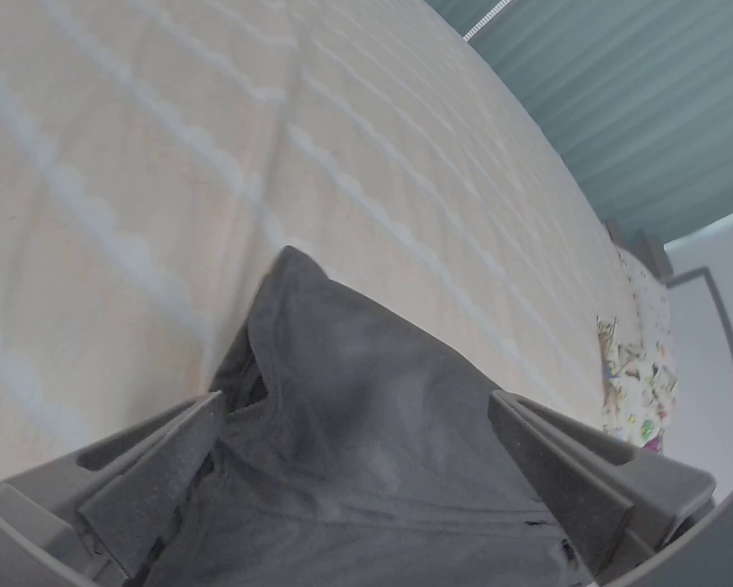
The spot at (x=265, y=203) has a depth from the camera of 0.165 metres.
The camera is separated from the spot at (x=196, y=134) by 0.148 metres.
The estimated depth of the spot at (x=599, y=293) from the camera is 0.630 metres.
